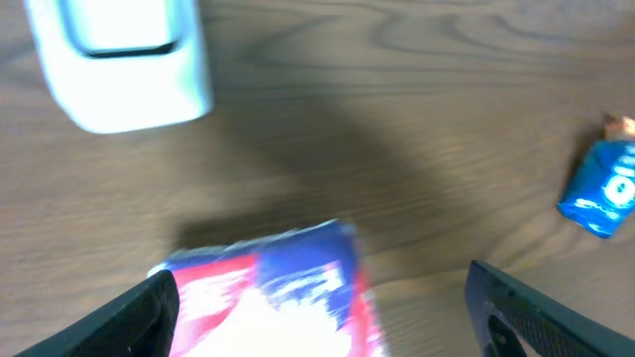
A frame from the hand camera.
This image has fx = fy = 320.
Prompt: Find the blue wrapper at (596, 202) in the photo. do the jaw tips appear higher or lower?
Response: lower

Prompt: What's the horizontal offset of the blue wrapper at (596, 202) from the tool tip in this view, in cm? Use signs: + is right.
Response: 27.7

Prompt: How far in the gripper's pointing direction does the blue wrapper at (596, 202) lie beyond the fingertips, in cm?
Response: 20.6

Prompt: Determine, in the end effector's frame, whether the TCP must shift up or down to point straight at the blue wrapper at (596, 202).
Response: down

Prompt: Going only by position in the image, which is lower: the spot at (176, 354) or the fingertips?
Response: the spot at (176, 354)

